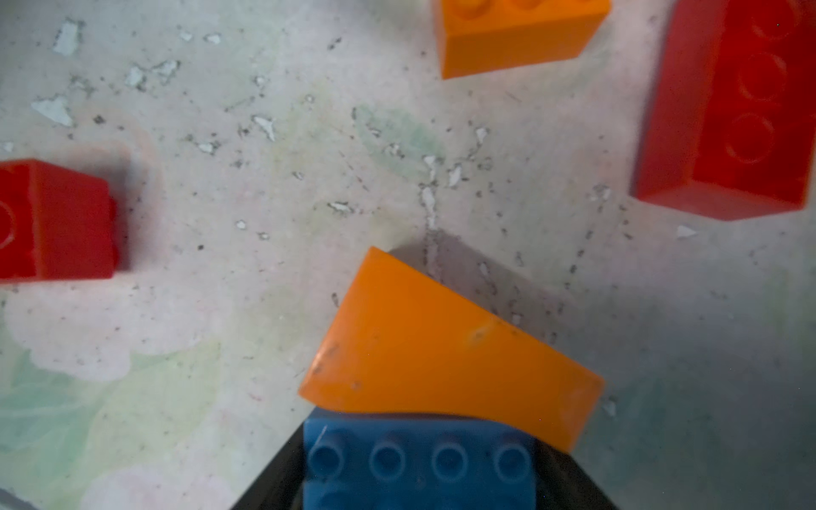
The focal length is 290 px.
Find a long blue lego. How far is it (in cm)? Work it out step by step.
Location: (381, 461)
Endpoints: (307, 459), (532, 459)
Span in pixels = 532 − 307 = 225 px
True span ≈ 5.3 cm
Depth = focal length × true span ÷ span in pixels = 290 × 5.3 ÷ 225 = 6.8 cm
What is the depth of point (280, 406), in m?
0.101
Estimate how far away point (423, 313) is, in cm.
6.8
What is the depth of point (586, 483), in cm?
6.0
